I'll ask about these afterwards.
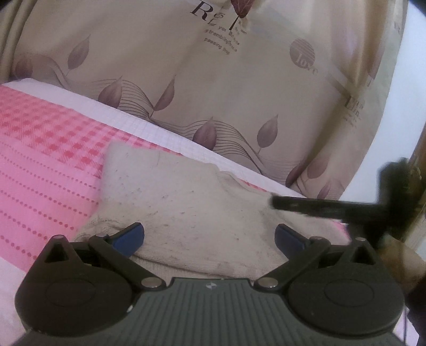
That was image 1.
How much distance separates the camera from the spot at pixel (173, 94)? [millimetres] 387 millimetres
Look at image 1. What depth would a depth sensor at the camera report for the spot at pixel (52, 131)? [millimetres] 222 millimetres
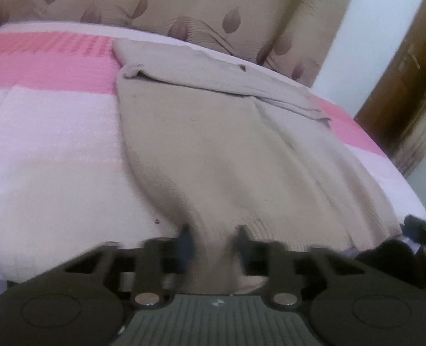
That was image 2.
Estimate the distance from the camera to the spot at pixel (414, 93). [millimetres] 915 millimetres
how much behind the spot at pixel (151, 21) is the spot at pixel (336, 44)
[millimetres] 161 millimetres
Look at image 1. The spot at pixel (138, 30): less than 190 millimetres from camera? No
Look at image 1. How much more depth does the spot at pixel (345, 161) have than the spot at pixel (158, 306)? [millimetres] 472 millimetres
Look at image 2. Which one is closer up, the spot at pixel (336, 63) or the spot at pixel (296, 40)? The spot at pixel (296, 40)
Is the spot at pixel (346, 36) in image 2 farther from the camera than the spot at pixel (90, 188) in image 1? Yes
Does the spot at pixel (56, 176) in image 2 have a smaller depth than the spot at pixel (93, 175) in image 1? Yes
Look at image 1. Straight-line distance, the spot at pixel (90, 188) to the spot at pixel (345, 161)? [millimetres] 642 millimetres
